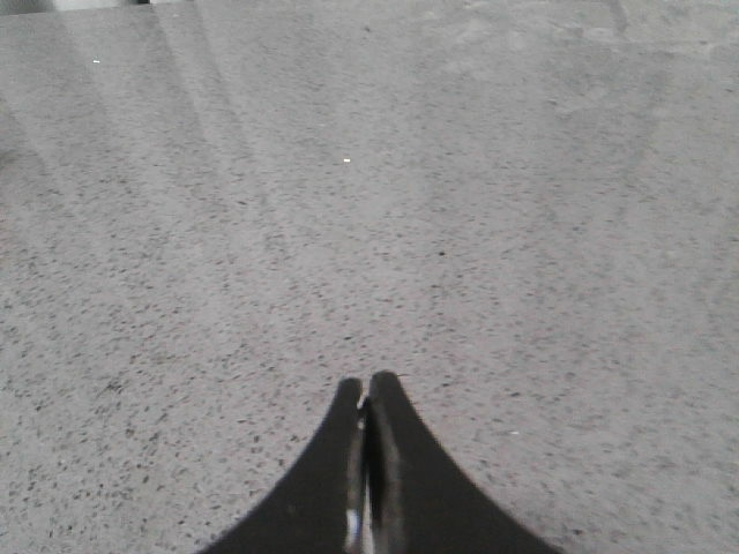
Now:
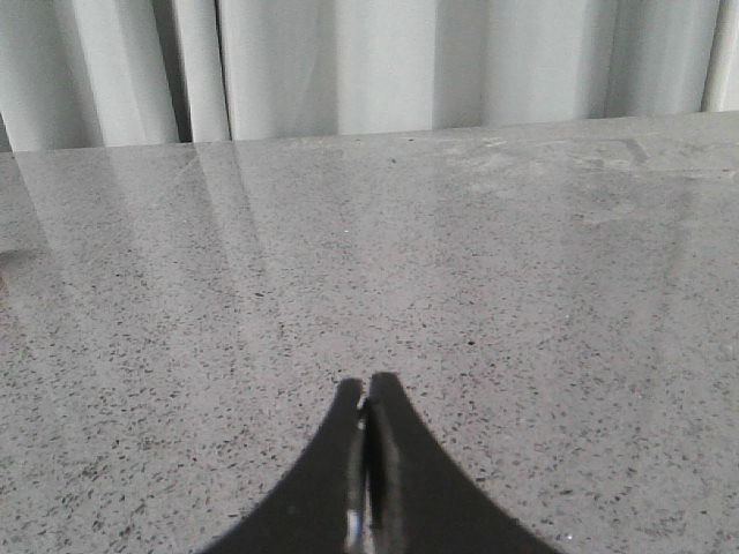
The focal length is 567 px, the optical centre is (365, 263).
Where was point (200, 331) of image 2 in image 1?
[191, 245]
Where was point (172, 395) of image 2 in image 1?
[175, 311]
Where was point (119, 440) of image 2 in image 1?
[135, 355]
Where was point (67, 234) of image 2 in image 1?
[40, 131]
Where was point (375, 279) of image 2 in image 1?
[353, 184]
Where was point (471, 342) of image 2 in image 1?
[442, 252]
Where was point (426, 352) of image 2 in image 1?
[401, 264]
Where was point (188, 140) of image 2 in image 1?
[146, 1]
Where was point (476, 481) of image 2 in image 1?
[441, 387]
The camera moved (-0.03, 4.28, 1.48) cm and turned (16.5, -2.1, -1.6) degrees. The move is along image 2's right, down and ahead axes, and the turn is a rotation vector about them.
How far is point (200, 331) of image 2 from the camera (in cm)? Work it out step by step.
Same point in image 1: (191, 245)
Lens distortion: small
Without the rotation = (191, 245) rotated by (-16.5, 2.1, 1.6) degrees = (207, 406)
Disparity in y = 406 - 331 = 75 px
Pixels from centre = 406 - 263 = 143 px
Depth = (focal length * move down - pixels from centre * move ahead) / disparity = (567 * 4.28 - 143 * 1.48) / 75 = (2426.76 - 211.64) / 75 = 2215.12 / 75 = 29.5 cm
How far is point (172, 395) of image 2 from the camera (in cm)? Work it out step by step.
Same point in image 1: (175, 311)
Lens distortion: small
Without the rotation = (175, 311) rotated by (-16.5, 2.1, 1.6) degrees = (182, 477)
Disparity in y = 477 - 395 = 82 px
Pixels from centre = 477 - 263 = 214 px
Depth = (focal length * move down - pixels from centre * move ahead) / disparity = (567 * 4.28 - 214 * 1.48) / 82 = (2426.76 - 316.72) / 82 = 2110.04 / 82 = 25.7 cm
